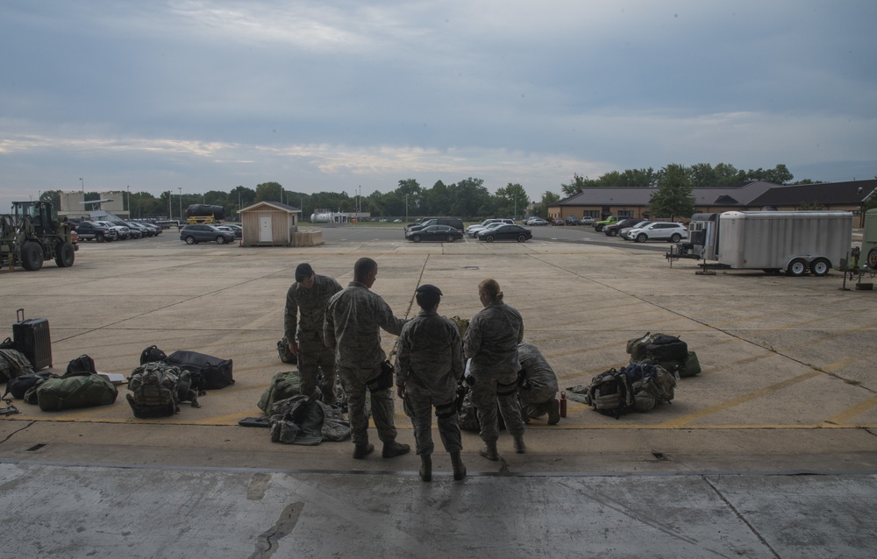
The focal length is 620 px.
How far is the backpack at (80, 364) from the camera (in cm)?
807.0
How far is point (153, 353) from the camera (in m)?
8.312
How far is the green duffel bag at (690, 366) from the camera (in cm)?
844.5
